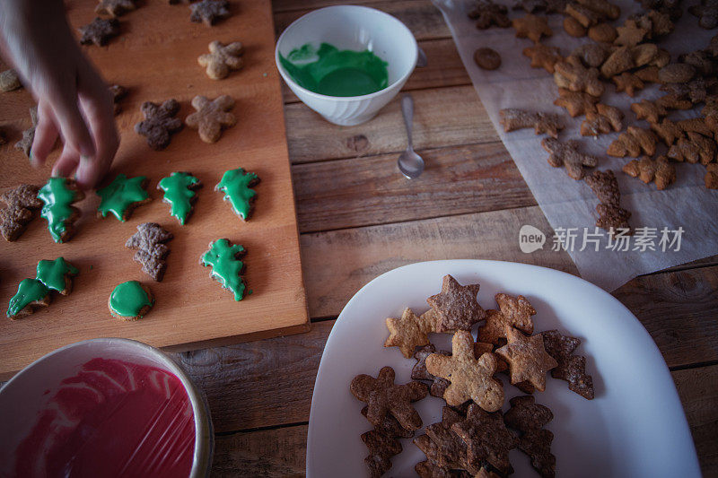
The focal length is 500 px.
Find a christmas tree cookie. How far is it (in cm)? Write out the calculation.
Location: (42, 287)
Opposite edges: (7, 315), (71, 264)
Apparent size = √((71 − 7)² + (315 − 264)²) = 82 px
True size ≈ 6.4 cm
Depth = focal length × true size / apparent size = 500 × 6.4 / 82 = 39.0 cm
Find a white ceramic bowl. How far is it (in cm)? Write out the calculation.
Location: (357, 39)
Opposite edges: (275, 50), (415, 61)
Apparent size = √((415 − 275)² + (61 − 50)²) = 140 px
True size ≈ 14.4 cm
Depth = focal length × true size / apparent size = 500 × 14.4 / 140 = 51.4 cm
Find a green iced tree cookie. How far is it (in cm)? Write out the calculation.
Location: (60, 206)
Opposite edges: (59, 178), (61, 241)
Apparent size = √((61 − 59)² + (241 − 178)²) = 63 px
True size ≈ 5.4 cm
Depth = focal length × true size / apparent size = 500 × 5.4 / 63 = 42.9 cm
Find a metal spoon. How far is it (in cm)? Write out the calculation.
Location: (408, 155)
Opposite edges: (407, 93), (411, 178)
Apparent size = √((411 − 407)² + (178 − 93)²) = 85 px
True size ≈ 8.4 cm
Depth = focal length × true size / apparent size = 500 × 8.4 / 85 = 49.4 cm
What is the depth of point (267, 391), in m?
0.389
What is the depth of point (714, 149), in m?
0.488
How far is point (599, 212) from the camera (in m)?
0.459
